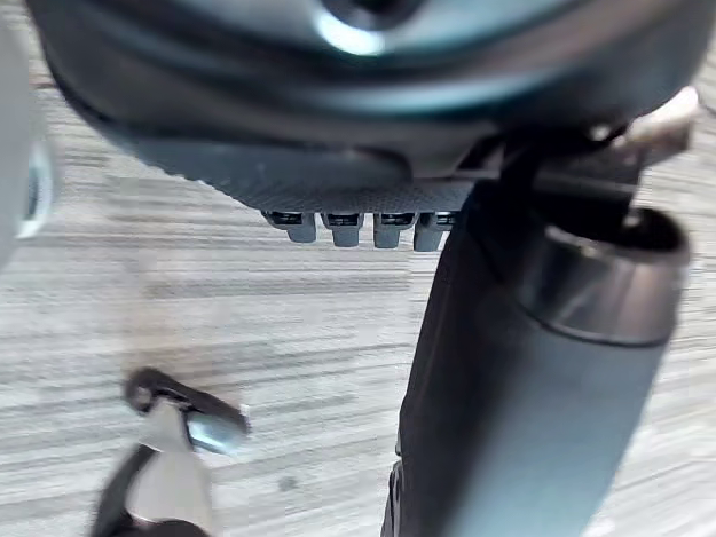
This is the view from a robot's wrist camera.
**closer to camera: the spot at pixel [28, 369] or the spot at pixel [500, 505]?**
The spot at pixel [28, 369] and the spot at pixel [500, 505] differ in depth, and the closer of them is the spot at pixel [500, 505].

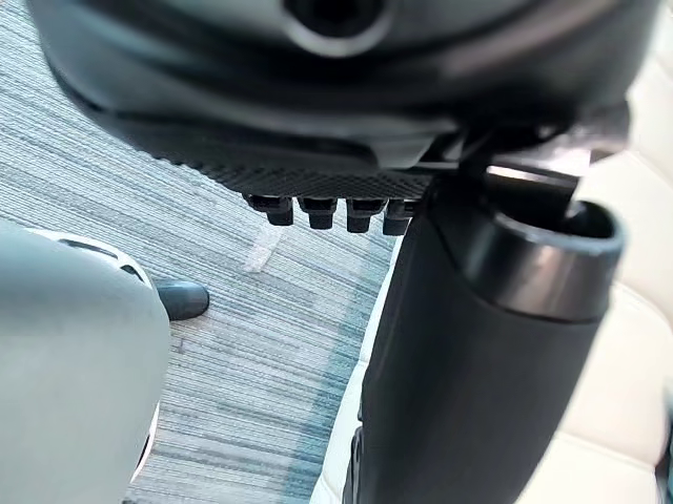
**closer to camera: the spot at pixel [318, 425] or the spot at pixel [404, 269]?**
The spot at pixel [318, 425] and the spot at pixel [404, 269] differ in depth, and the closer of them is the spot at pixel [404, 269].

